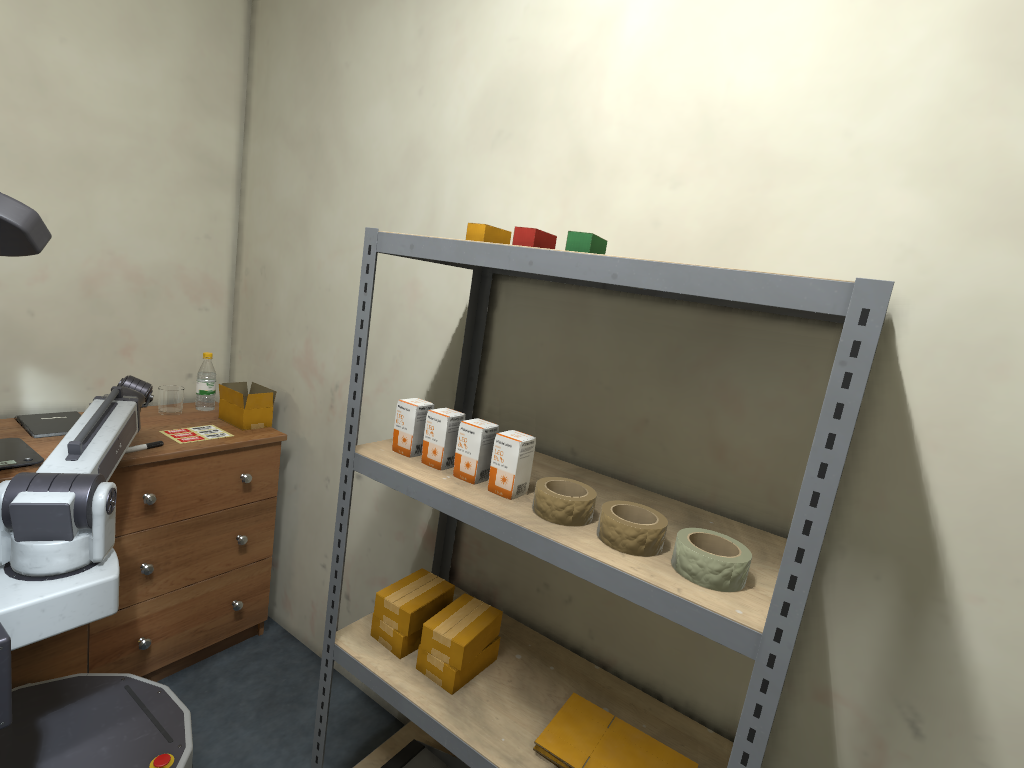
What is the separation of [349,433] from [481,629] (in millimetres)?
517

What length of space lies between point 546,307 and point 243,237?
1395 mm

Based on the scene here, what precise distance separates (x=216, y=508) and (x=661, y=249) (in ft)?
5.165

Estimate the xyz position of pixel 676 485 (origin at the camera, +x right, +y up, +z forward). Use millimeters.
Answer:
(363, -224, 1188)

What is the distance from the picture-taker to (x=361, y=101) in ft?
5.475

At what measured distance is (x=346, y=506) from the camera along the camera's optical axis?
118.2 cm

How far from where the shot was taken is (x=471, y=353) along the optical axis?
1.465 meters

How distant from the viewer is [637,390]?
1224 millimetres

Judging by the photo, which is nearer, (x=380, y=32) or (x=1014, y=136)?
(x=1014, y=136)

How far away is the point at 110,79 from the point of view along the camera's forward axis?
1.677 meters

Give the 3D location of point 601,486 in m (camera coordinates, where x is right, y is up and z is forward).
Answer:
(0.197, -0.225, 1.182)

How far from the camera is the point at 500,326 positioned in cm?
142.7

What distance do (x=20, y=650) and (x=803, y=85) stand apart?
2.241 metres

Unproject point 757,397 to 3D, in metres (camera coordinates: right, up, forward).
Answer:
(0.494, -0.027, 1.083)

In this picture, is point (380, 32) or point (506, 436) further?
point (380, 32)

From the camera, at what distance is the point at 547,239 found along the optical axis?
1010 millimetres

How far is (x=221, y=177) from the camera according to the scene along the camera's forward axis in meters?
2.007

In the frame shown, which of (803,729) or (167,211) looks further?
(167,211)

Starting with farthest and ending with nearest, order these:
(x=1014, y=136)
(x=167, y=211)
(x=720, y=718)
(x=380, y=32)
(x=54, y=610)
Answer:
(x=167, y=211)
(x=380, y=32)
(x=720, y=718)
(x=54, y=610)
(x=1014, y=136)

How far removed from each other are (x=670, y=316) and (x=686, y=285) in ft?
1.446

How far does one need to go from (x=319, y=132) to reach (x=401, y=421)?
117.5 cm

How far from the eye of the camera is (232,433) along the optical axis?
5.973ft

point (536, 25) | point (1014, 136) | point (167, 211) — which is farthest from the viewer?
point (167, 211)
